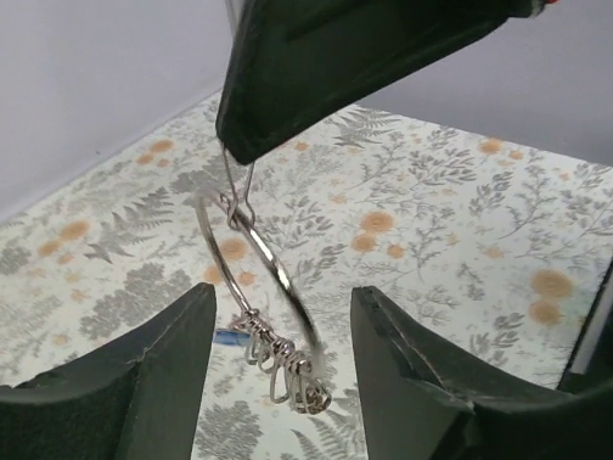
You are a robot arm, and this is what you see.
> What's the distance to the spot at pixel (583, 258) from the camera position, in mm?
511 millimeters
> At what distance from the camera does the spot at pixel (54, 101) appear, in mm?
702 millimeters
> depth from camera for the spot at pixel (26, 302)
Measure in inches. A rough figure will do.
22 inches
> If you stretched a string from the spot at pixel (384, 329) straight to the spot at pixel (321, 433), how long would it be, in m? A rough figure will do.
0.33 meters
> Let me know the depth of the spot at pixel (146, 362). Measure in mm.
84 millimeters
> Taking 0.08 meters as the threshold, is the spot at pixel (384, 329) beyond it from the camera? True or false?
true
